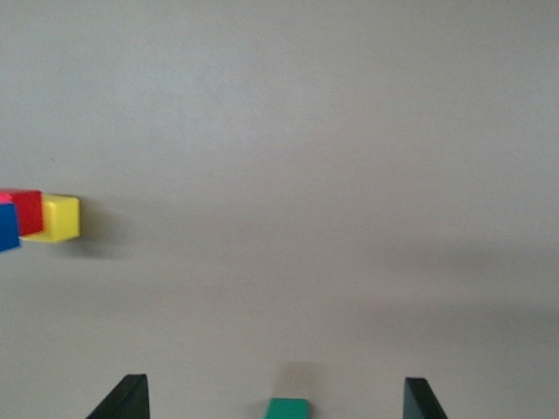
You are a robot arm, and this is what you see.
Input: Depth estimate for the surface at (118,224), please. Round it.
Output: Depth: 22 inches.
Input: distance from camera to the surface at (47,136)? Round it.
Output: The surface at (47,136) sits about 22 inches away.
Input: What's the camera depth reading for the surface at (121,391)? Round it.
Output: Its depth is about 5 inches.
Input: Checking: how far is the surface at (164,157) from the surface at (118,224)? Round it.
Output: About 4 inches.
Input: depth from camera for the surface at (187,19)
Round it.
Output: About 20 inches.
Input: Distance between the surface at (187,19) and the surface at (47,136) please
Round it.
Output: Roughly 9 inches in a straight line.
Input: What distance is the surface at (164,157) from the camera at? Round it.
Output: That's 21 inches.
